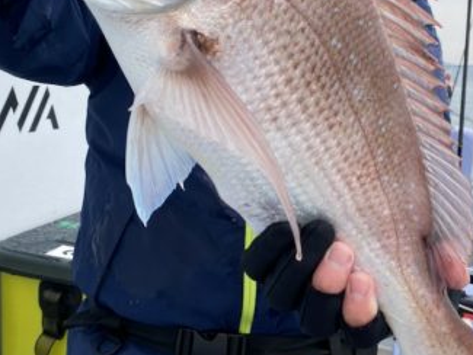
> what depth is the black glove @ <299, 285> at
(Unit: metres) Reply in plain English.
The range from the camera to the black glove @ <299, 285> is 0.809 metres.
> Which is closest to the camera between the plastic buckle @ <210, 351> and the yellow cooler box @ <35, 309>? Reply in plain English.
Checking the plastic buckle @ <210, 351> against the yellow cooler box @ <35, 309>, the one with less depth is the plastic buckle.
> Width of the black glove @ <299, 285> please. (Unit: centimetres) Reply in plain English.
In reality, the black glove @ <299, 285> is 8.2 centimetres wide.
